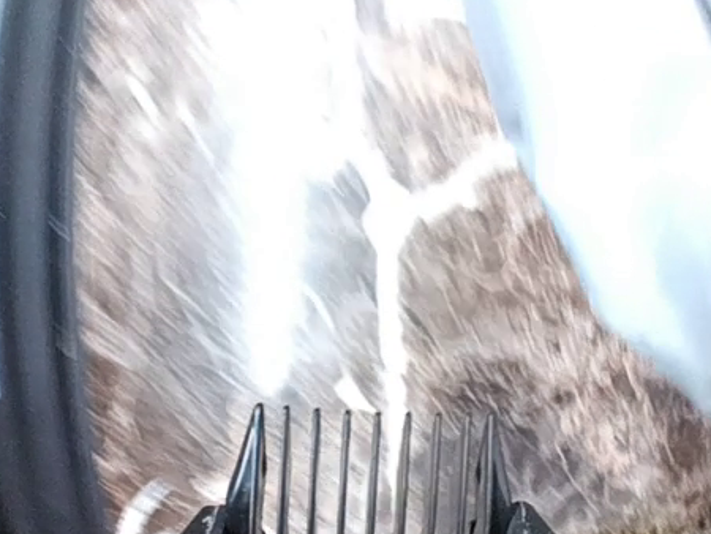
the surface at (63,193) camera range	180 mm
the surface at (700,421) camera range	145 mm
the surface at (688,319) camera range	68 mm
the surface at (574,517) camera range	156 mm
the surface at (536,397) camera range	155 mm
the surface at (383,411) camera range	164 mm
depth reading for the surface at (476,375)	158 mm
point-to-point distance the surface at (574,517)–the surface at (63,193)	212 mm
